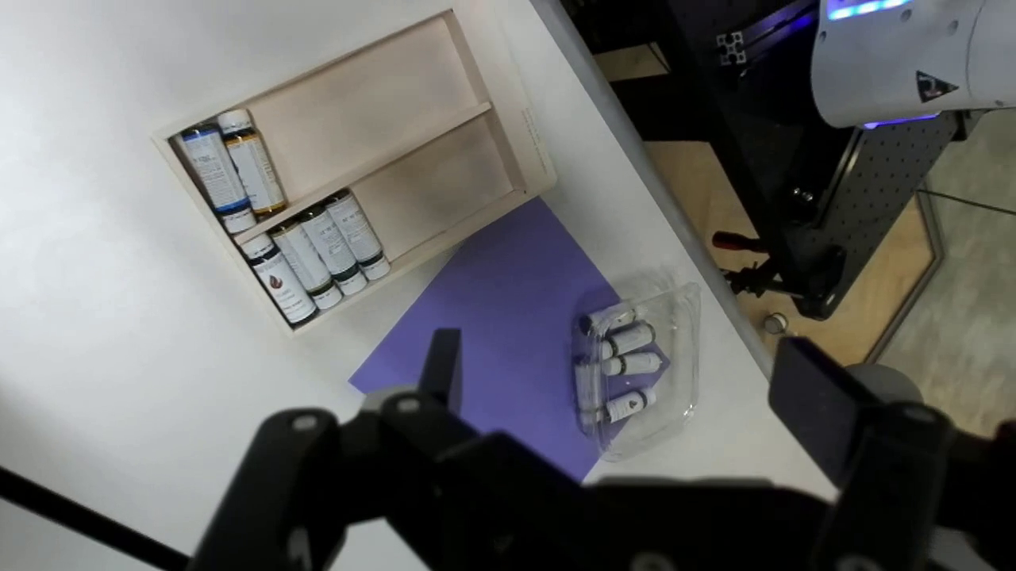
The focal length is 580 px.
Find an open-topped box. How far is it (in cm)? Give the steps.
Pixel: (400, 124)
Opposite edges: (220, 237), (516, 74)
Apparent span = √((516 - 220)² + (237 - 74)²) = 338 px
True span ≈ 28.3 cm
Depth = focal length × true span / apparent span = 580 × 28.3 / 338 = 48.6 cm
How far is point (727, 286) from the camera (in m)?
0.779
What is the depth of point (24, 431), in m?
0.411
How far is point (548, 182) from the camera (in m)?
0.561
